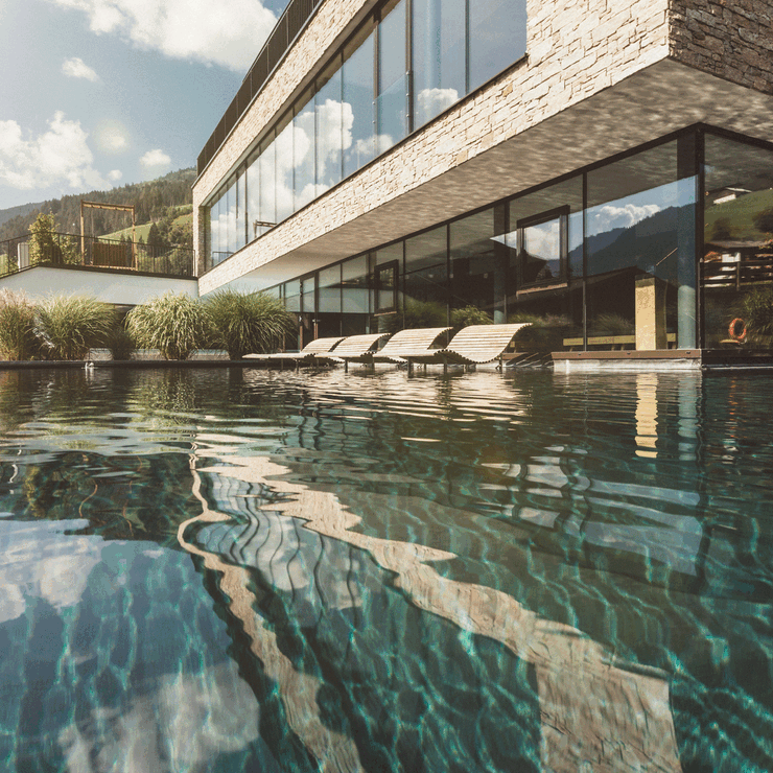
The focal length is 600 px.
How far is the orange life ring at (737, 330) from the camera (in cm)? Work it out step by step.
Endpoints: (737, 317), (737, 343)
Physical span ~ 35.2 cm
Apparent span = 343 - 317 = 26 px
Depth = focal length * physical span / apparent span = 600 * 35.2 / 26 = 812.3 cm
